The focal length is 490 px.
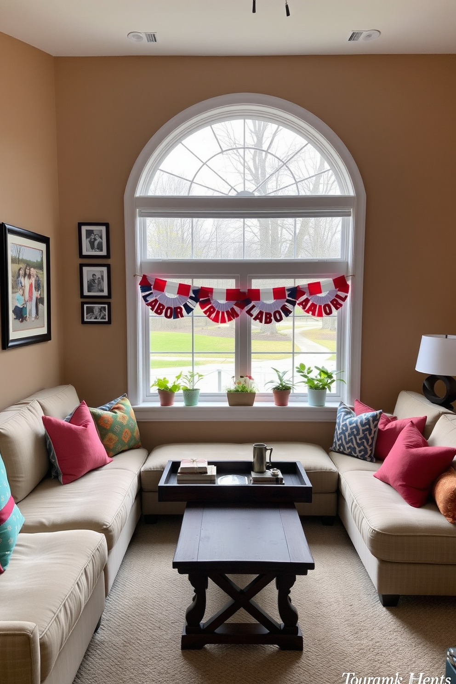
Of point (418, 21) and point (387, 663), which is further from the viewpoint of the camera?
point (418, 21)

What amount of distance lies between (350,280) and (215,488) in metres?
2.00

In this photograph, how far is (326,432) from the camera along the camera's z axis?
12.6ft

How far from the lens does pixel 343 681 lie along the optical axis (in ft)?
6.51

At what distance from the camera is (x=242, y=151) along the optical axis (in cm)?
387

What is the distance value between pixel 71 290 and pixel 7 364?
0.93 meters

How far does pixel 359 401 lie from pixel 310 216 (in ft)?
4.84

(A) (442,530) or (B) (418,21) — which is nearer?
(A) (442,530)

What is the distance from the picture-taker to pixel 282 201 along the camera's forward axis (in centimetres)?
379

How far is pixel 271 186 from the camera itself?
3885 mm

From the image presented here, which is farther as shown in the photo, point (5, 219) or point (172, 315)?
point (172, 315)

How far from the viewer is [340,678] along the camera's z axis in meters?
2.00

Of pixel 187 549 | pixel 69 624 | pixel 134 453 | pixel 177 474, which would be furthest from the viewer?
pixel 134 453

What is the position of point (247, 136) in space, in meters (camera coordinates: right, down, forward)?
(0.15, -1.62, 3.86)

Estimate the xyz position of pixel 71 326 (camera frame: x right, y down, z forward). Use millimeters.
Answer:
(-1231, -124, 3842)

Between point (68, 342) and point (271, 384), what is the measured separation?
5.45 feet

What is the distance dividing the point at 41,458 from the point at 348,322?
7.87 feet

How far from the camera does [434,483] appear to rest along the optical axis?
2695 mm

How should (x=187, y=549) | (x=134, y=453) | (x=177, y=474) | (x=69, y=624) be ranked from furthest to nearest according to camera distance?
(x=134, y=453) > (x=177, y=474) > (x=187, y=549) > (x=69, y=624)

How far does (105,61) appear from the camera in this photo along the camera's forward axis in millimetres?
3637

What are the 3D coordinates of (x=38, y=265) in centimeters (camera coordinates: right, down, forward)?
(-132, -53, 342)

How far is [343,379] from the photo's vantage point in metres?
3.96

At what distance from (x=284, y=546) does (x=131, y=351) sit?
2.10m
